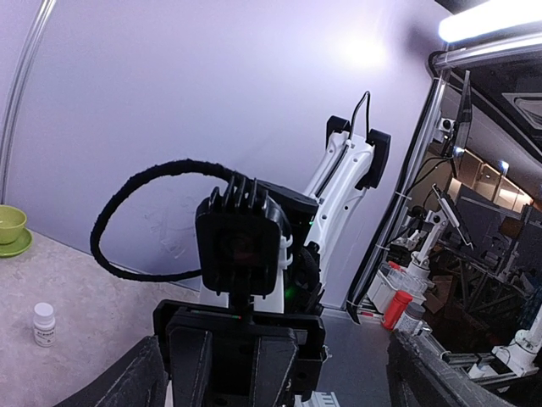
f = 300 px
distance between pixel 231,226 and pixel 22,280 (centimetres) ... 52.4
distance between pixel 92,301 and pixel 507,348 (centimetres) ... 111.3
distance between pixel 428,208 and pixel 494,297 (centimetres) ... 286.2
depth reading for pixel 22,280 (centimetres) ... 39.1
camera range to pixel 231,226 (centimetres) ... 11.7
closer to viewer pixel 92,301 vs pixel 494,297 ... pixel 92,301
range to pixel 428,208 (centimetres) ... 83.7
